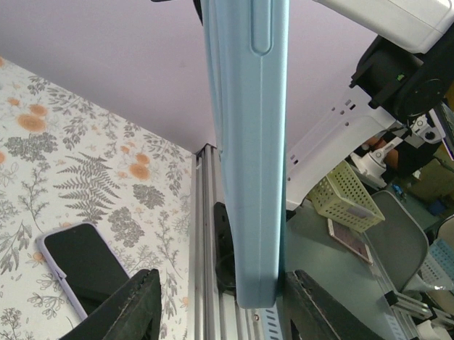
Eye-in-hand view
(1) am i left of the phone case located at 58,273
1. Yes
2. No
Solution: 2
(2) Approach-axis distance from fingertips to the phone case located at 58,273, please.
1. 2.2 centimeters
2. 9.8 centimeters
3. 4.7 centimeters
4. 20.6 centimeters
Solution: 4
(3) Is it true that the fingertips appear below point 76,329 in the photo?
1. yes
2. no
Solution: 2
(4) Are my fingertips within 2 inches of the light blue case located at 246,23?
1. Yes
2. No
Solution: 2
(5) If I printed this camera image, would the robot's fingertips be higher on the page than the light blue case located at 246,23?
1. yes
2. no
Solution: 2
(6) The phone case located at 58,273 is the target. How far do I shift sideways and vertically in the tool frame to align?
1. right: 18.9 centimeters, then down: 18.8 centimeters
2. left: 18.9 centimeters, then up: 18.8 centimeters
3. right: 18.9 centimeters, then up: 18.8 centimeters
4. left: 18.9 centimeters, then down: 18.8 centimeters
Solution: 4
